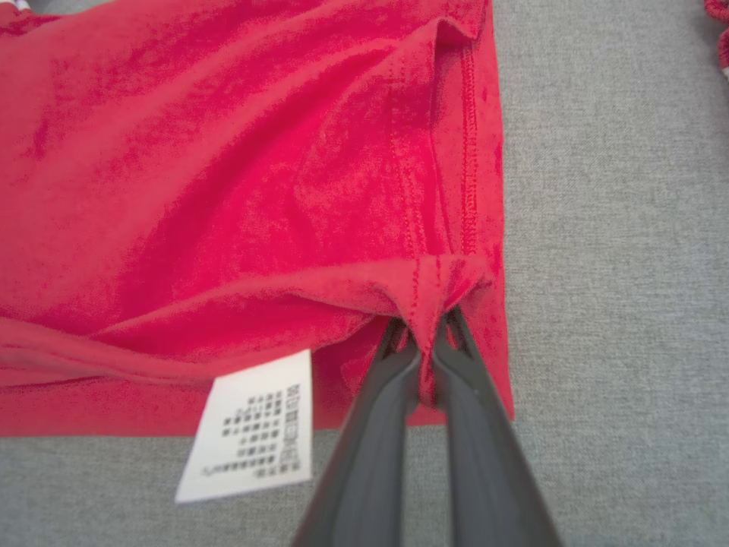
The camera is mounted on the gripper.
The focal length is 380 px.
In this picture, how far from the camera is the garment at (193, 189)? I need it in metres. Number only.
0.170
In this picture, how far from the camera is the spot at pixel (529, 30)? I need it in metres. Number only.
0.178
In this picture, how far from the camera is the spot at pixel (231, 339)? I need it in metres. Number only.
0.153
In this picture, how far from the camera is the spot at pixel (369, 223)? I need it in metres. Number only.
0.156
In this picture, how far from the camera is the spot at pixel (664, 24)? I need it in metres. Number only.
0.168
In this picture, how far from the camera is the spot at pixel (31, 374)? I need it in metres. Number only.
0.165
Could you check which is nearer to the camera, the spot at pixel (167, 458) or the spot at pixel (4, 67)?
spot at pixel (167, 458)
